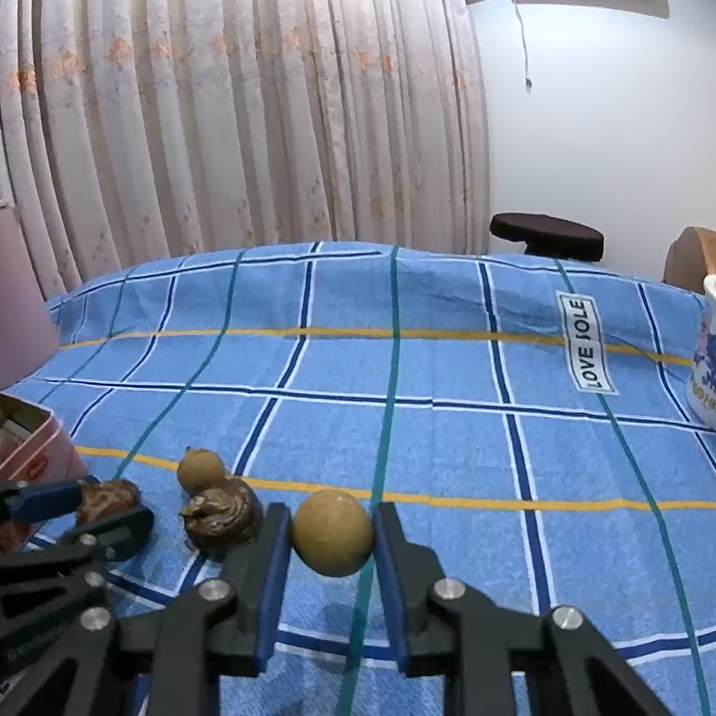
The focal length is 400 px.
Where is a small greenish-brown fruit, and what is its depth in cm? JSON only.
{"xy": [330, 522], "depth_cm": 10.7}
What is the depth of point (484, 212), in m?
2.065
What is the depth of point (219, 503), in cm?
17.1
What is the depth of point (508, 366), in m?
0.266
